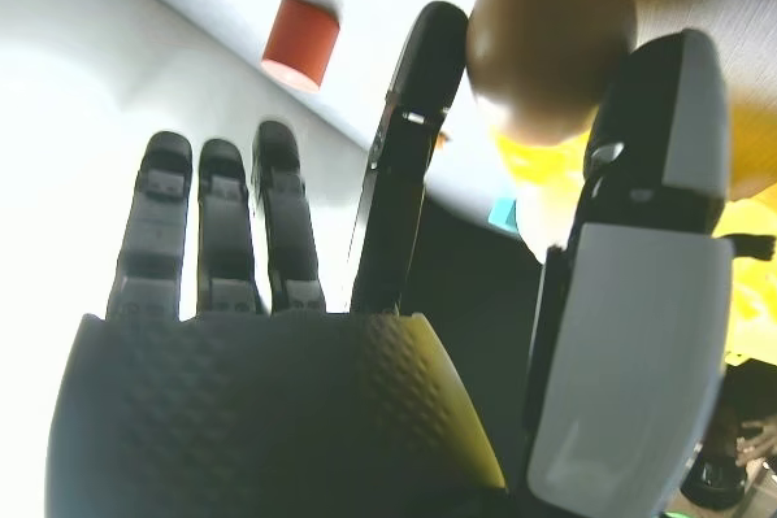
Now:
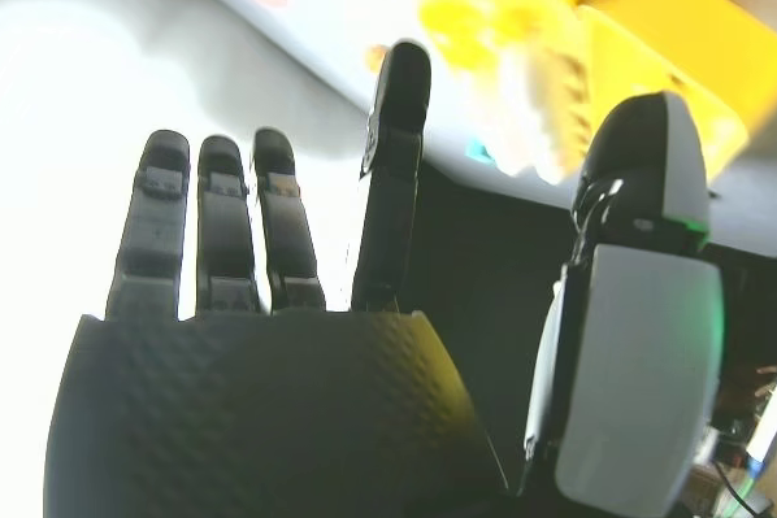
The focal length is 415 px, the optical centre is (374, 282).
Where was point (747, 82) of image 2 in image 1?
out of view
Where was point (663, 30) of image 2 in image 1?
out of view
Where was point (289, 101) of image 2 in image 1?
hidden
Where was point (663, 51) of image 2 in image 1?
out of view
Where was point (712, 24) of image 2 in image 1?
out of view
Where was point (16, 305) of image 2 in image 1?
out of view
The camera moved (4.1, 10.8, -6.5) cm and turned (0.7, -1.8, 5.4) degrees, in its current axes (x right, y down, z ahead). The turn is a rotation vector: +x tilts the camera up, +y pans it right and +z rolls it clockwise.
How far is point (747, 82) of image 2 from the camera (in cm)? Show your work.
In image 1: out of view, so can't triangulate
Depth ≈ 14.6 cm
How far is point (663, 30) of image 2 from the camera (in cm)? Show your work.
In image 1: out of view, so can't triangulate
Depth ≈ 15.2 cm
